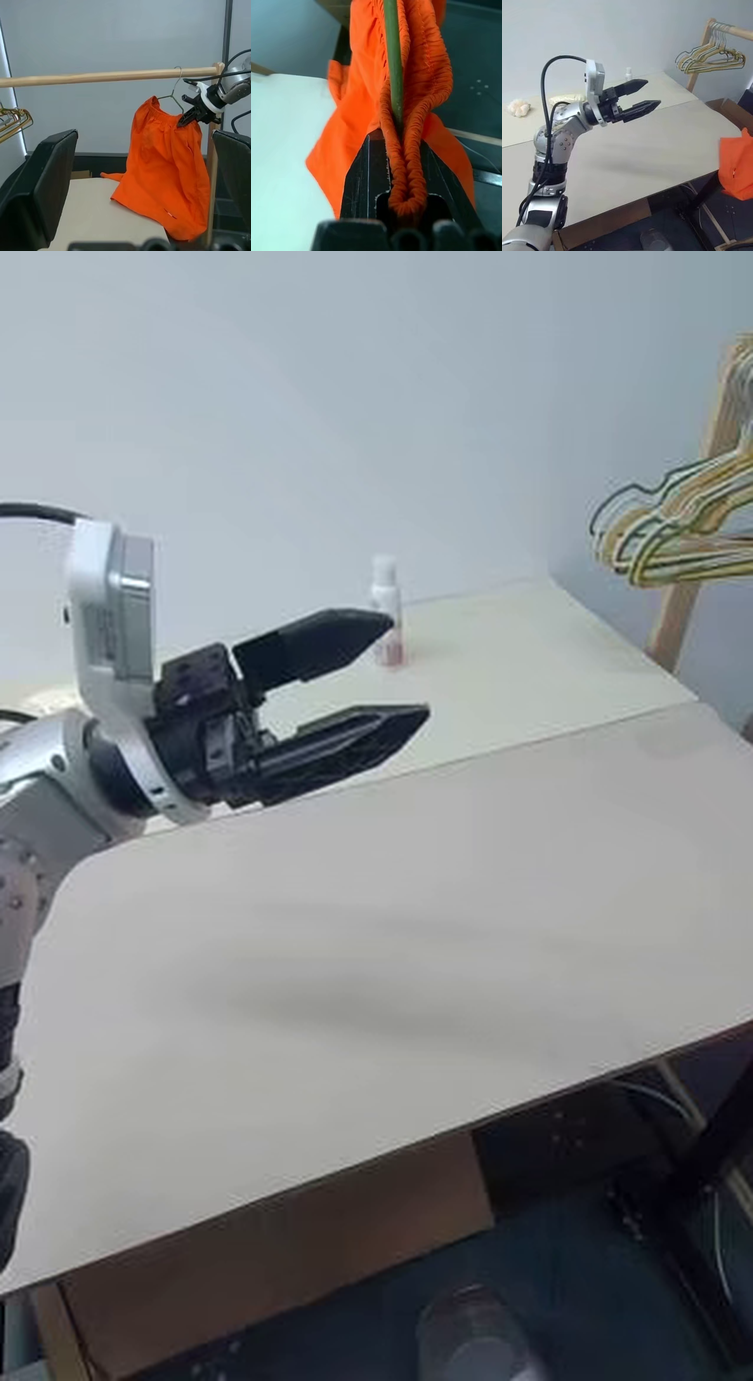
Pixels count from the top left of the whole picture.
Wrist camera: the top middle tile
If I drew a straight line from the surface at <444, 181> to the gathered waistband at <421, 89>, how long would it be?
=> ~4.2 cm
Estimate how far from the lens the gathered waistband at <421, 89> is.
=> ~8.9 cm
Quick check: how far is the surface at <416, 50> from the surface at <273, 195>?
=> ~39.2 cm
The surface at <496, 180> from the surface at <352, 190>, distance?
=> ~100.8 cm
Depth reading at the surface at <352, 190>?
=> ~6.1 cm
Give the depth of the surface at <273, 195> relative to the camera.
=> ~38.4 cm
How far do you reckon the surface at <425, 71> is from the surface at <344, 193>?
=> ~6.2 cm
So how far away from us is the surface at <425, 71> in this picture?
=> ~9.2 cm
